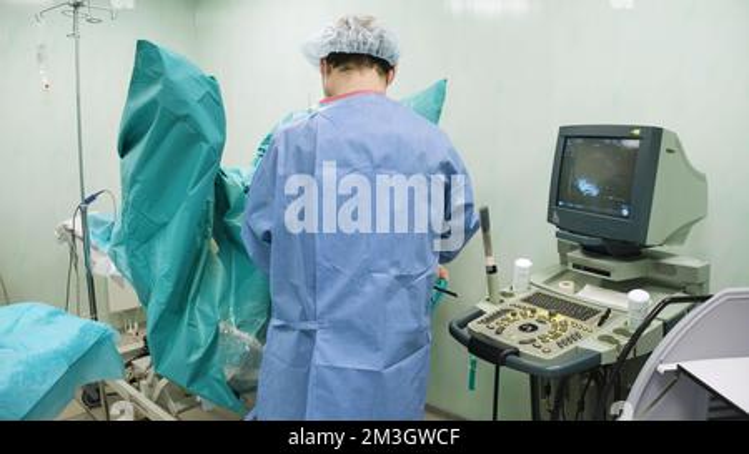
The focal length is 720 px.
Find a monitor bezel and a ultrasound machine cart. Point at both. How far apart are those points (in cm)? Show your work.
Monitor bezel: at (638, 195), depth: about 209.6 cm
Ultrasound machine cart: at (596, 258), depth: about 226.1 cm
Offset across the image: about 20.4 cm
Depth offset = 226.1 - 209.6 = 16.5 cm
Total distance = sqrt(offset across the image^2 + depth offset^2) = sqrt(20.4^2 + 16.5^2) = 26.2 cm
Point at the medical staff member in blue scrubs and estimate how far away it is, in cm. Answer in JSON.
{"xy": [353, 240], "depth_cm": 192.5}
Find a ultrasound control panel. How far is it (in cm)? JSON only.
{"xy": [538, 325], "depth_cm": 210.5}
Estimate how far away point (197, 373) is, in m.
2.302
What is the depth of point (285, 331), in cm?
200.5
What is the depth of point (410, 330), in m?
1.993
